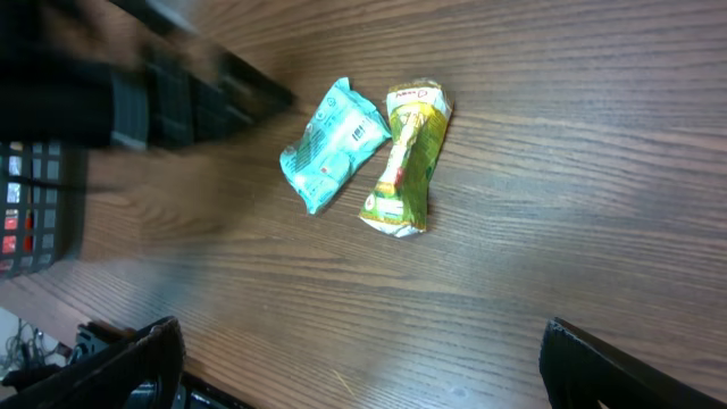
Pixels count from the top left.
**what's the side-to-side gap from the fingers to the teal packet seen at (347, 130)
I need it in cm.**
About 1.5 cm left, I think.

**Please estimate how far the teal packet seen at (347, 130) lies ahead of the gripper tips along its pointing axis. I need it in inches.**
Estimated 11.6 in.

